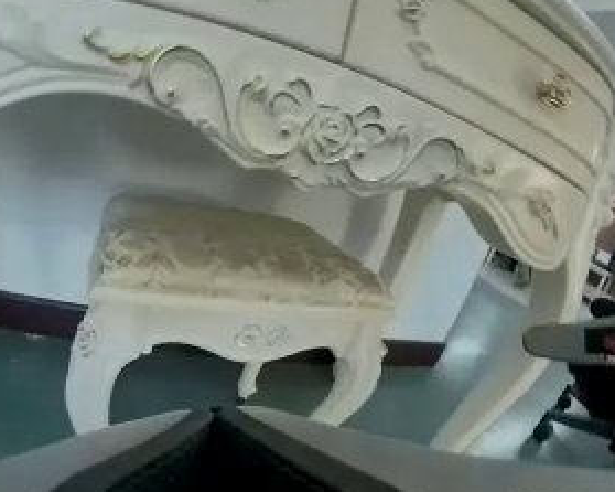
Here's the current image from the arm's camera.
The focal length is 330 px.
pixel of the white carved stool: 234,272
